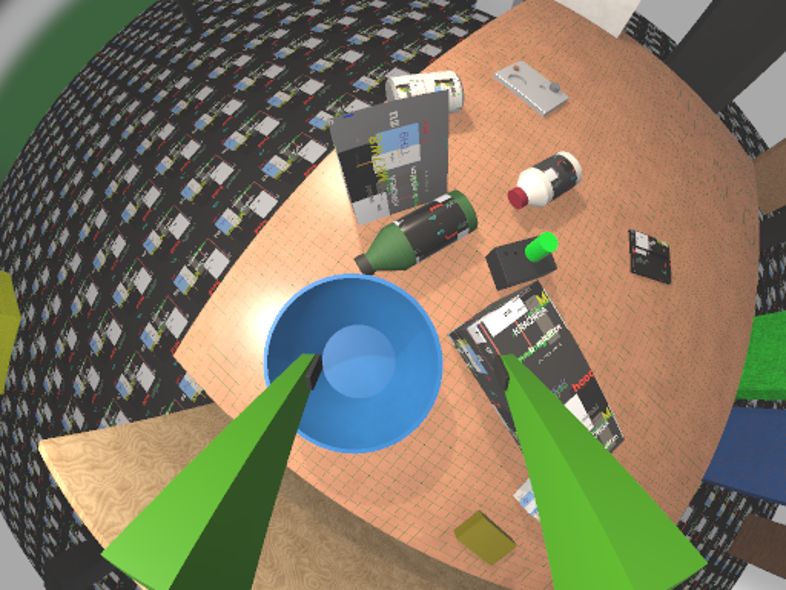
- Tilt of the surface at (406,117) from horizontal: 71 degrees
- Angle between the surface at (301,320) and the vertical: 25 degrees
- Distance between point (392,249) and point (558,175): 0.263 meters
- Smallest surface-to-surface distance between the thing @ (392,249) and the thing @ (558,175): 0.077 meters
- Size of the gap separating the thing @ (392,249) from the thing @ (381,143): 0.017 meters
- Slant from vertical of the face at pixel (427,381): 20 degrees
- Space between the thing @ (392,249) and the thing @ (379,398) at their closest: 0.027 meters
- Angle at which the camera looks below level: 80 degrees
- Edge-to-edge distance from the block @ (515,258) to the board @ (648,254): 0.181 meters
